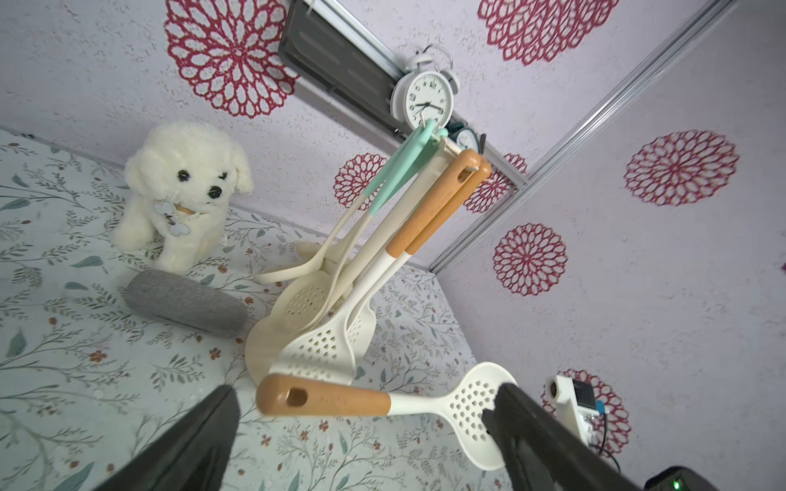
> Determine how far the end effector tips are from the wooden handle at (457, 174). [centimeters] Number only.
21.2
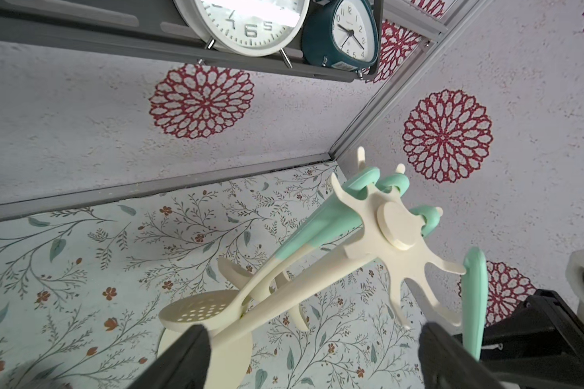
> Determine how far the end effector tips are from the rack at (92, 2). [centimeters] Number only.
23.8
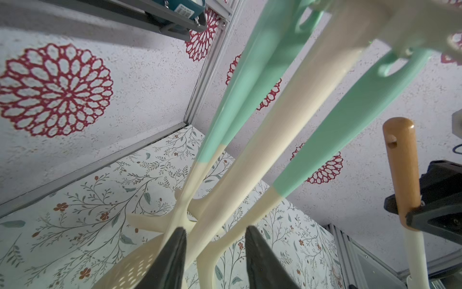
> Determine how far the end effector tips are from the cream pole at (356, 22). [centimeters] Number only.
11.0
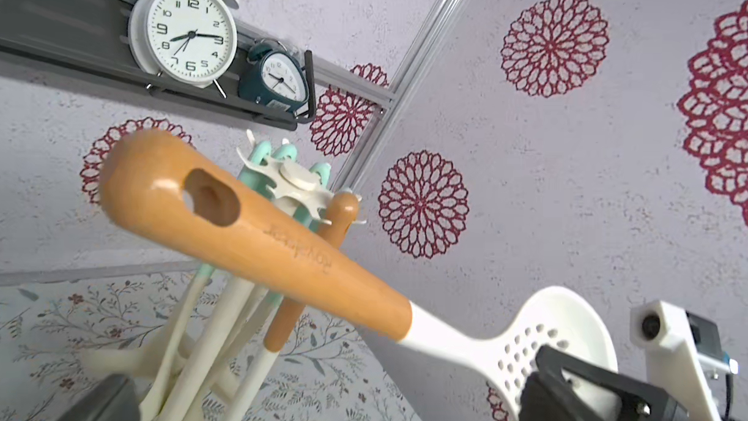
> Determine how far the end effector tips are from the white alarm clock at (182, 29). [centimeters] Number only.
42.6
